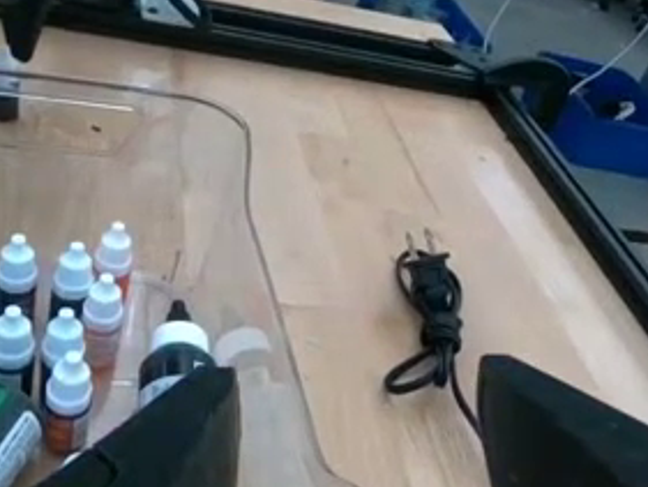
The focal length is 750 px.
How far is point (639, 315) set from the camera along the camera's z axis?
0.50 metres

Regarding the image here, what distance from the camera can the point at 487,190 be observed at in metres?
0.58

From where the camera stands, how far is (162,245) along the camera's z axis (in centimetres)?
41.8

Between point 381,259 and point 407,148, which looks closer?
point 381,259

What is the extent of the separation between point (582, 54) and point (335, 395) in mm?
3377

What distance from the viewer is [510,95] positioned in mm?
699

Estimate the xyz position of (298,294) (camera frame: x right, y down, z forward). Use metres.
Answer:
(-0.015, 0.029, 0.418)

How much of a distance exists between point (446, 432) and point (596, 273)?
21.9 cm

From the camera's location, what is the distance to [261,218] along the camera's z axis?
467 mm

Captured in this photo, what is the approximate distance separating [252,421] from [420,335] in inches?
4.66

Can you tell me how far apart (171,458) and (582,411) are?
0.151 ft

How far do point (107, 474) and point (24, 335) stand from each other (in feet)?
0.84

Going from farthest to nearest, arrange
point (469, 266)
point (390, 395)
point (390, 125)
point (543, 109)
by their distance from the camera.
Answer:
point (543, 109) → point (390, 125) → point (469, 266) → point (390, 395)

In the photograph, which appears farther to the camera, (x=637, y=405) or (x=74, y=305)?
(x=637, y=405)

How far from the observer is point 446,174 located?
22.87 inches

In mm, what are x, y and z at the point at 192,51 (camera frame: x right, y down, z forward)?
(-111, -160, 625)

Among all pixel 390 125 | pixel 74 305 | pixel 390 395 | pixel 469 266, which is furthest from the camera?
pixel 390 125

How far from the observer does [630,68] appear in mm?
3348

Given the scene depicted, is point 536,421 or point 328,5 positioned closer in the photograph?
point 536,421

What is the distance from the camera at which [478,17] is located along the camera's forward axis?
11.080 ft

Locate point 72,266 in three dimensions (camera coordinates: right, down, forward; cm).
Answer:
(-11.2, 1.0, 32.7)

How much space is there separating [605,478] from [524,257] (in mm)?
459

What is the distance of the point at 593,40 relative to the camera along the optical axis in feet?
11.86
